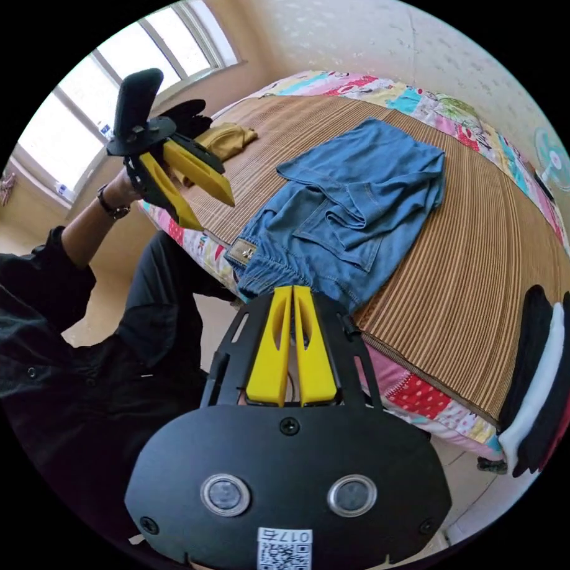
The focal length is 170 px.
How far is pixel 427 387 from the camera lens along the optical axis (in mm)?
167

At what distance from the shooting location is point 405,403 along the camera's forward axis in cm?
17.8

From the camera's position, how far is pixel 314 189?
0.291 m

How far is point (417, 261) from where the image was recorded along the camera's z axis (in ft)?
0.732

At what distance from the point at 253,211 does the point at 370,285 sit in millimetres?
255

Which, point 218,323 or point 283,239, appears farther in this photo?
point 218,323

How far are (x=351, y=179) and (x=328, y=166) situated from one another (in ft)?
0.206

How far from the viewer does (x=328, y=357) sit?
0.071 metres

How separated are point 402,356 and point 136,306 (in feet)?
1.672

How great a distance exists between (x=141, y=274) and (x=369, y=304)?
50.2 centimetres

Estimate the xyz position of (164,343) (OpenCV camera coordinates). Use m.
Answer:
(-0.260, 0.120, 0.308)

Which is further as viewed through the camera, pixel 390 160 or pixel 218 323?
pixel 218 323

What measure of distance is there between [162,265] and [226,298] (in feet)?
1.314

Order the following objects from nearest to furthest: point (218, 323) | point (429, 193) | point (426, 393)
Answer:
point (426, 393), point (429, 193), point (218, 323)

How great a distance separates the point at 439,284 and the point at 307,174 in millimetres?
318

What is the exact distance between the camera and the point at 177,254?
0.415 metres

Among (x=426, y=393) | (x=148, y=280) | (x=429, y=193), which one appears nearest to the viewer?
(x=426, y=393)

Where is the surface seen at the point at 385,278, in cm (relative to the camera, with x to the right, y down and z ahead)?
(14.6, -1.1, 22.7)

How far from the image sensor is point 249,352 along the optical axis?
73mm

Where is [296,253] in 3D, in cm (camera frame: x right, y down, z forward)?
(1.7, -4.9, 26.2)

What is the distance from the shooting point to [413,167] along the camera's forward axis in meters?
0.264

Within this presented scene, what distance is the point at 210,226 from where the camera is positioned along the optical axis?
1.128ft
